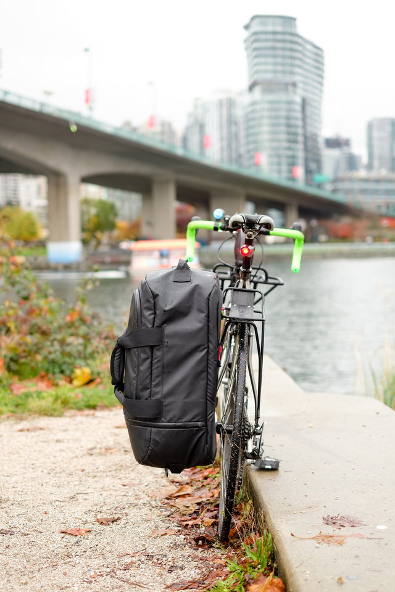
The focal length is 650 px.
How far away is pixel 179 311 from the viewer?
2584 mm

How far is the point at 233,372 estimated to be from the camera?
9.66 ft

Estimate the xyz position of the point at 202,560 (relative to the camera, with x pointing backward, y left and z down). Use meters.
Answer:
(-2.69, -0.02, 1.10)

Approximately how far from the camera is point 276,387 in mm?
4938

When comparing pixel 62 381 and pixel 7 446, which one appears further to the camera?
pixel 62 381

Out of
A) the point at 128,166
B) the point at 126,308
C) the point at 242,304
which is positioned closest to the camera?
the point at 242,304

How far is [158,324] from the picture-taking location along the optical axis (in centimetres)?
259

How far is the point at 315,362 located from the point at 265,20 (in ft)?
17.6

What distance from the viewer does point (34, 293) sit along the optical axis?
738 centimetres

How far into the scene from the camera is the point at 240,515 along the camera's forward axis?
3098 millimetres

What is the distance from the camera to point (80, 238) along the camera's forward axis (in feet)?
185

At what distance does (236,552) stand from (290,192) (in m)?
78.4

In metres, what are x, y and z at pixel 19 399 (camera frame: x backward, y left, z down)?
(-5.57, 1.53, 0.89)

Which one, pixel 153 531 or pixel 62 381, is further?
pixel 62 381

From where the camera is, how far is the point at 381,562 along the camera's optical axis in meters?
2.19

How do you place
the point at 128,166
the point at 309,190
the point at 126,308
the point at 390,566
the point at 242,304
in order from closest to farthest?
1. the point at 390,566
2. the point at 242,304
3. the point at 126,308
4. the point at 128,166
5. the point at 309,190

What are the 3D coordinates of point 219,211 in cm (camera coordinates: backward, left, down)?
(-334, -11, -44)

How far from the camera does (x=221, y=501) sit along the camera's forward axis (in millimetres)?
2842

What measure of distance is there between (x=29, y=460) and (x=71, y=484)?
1.73 ft

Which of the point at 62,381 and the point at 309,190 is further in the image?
the point at 309,190

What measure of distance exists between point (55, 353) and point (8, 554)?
4.19 m

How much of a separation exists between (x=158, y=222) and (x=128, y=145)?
16957 millimetres

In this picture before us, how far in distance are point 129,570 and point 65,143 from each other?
48839mm
